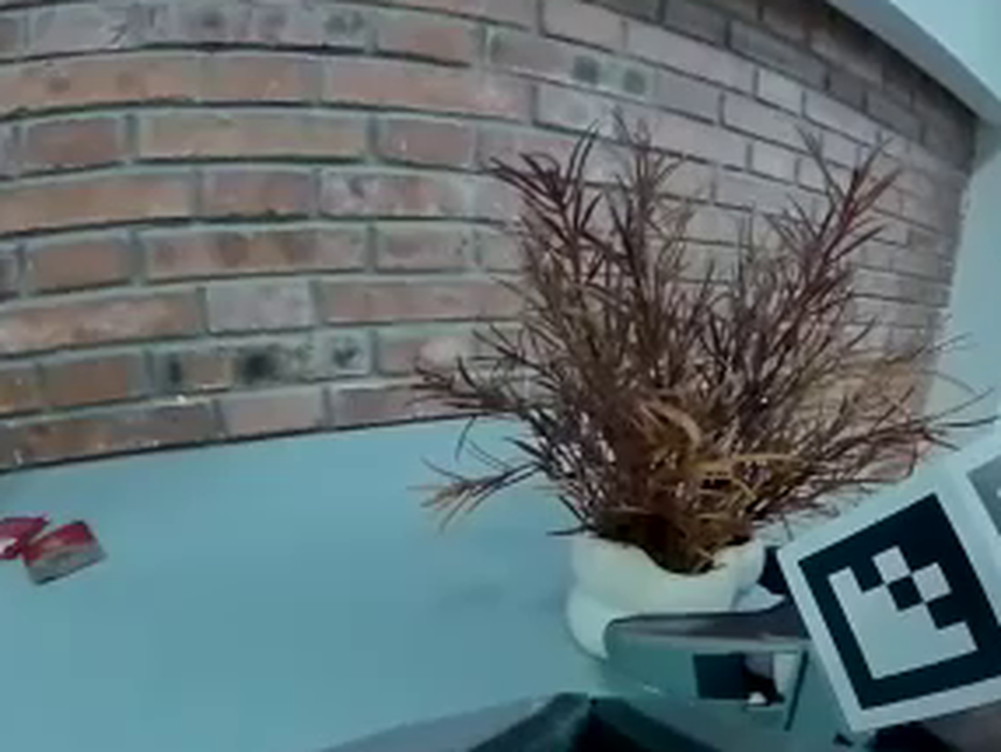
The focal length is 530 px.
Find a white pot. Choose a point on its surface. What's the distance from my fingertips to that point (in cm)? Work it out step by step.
Where the fingertips would meet: at (614, 690), depth: about 11.0 cm
White pot: at (617, 582), depth: about 25.5 cm
Forward = object depth - fingertip depth = 25.5 - 11.0 = 14.5 cm
Right of the fingertips: about 1.2 cm
Down from the fingertips: about 1.3 cm
Total distance = sqrt(forward^2 + right^2 + down^2) = sqrt(14.5^2 + 1.2^2 + 1.3^2) = 14.6 cm
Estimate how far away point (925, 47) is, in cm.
69.9
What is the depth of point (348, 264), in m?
0.52
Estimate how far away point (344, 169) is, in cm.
48.3
